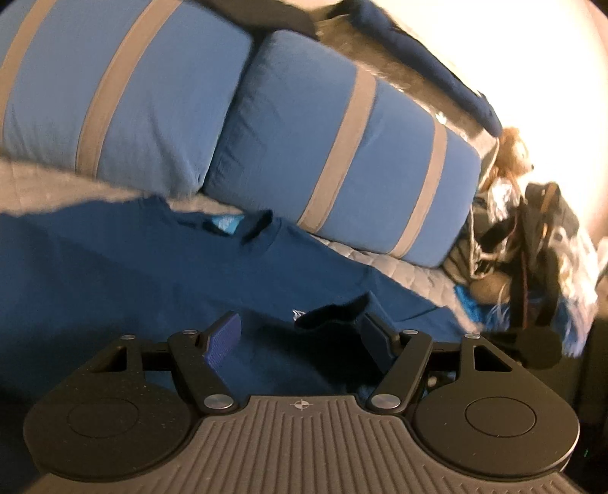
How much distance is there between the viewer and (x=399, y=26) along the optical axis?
1.335 ft

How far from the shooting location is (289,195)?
0.46 meters

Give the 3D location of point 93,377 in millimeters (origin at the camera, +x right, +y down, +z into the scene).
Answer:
(-59, 35, 58)

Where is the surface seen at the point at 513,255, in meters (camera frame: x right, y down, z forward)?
(0.561, 0.006, 0.589)

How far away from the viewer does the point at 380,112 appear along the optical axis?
457mm

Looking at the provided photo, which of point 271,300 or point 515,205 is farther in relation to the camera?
point 515,205

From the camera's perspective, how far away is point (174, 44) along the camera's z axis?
296 mm

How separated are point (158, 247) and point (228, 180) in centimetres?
18.9

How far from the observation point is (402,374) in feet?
0.23

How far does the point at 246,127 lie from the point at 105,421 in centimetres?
43.0

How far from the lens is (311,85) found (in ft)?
1.32

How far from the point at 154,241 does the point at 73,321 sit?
0.15 metres

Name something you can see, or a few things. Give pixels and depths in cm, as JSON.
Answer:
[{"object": "pillow tops", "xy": [417, 64], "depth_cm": 47.7}, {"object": "navy sweatshirt", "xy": [134, 274], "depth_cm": 23.6}, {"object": "quilted bed", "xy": [398, 266], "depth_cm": 56.6}]

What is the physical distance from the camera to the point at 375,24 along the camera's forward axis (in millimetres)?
403

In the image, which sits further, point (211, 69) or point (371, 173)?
point (371, 173)

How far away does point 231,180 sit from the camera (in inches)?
16.95

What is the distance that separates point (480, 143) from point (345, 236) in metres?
0.56

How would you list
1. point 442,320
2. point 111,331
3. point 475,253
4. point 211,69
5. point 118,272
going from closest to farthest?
point 111,331 → point 118,272 → point 211,69 → point 442,320 → point 475,253
